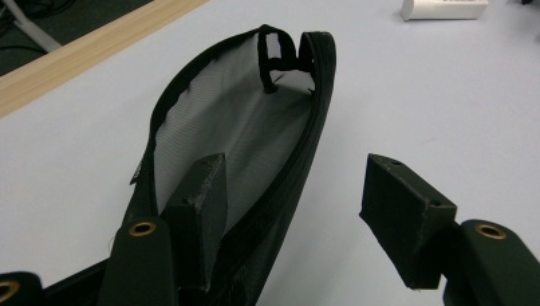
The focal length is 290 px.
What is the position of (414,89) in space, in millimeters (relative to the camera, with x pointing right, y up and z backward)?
(137, 60, -275)

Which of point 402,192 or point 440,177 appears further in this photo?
point 440,177

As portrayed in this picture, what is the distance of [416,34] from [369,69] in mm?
87

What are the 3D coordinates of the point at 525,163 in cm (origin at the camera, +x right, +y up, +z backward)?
(20.0, -0.8, -22.5)

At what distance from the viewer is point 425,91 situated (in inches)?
10.75

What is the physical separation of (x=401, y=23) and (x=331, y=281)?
0.994ft

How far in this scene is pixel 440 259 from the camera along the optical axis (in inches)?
2.94

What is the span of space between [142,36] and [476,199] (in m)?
0.364

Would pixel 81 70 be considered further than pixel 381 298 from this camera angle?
Yes

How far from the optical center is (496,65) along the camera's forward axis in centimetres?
29.3

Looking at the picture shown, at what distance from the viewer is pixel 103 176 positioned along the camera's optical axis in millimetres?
226

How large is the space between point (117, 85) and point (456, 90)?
0.328 metres

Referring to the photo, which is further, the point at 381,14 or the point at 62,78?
the point at 381,14

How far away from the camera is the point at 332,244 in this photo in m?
0.192

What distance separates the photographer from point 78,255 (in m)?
0.191

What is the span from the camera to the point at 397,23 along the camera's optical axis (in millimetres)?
339

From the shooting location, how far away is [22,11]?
1.564 m

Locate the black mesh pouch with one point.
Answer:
(255,149)
